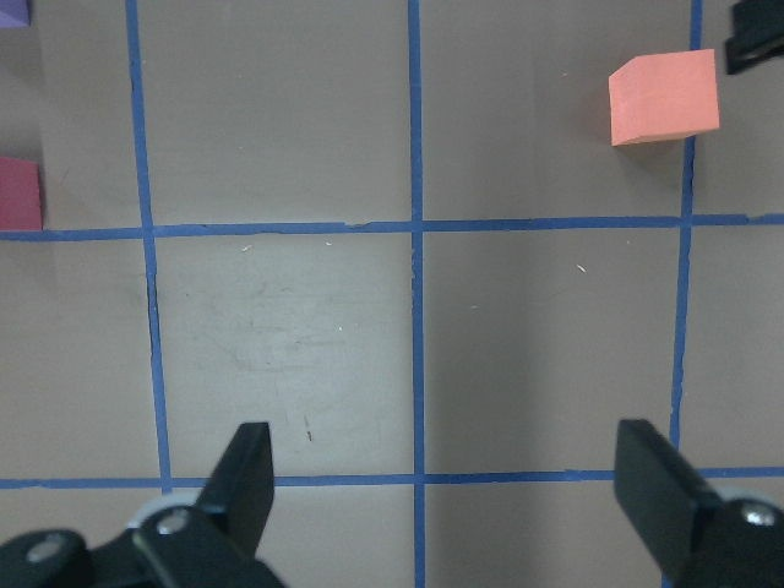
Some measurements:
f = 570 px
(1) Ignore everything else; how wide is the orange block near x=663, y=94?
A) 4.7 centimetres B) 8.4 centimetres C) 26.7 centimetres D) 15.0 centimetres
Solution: B
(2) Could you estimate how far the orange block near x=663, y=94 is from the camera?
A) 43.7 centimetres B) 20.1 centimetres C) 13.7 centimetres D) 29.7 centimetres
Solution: A
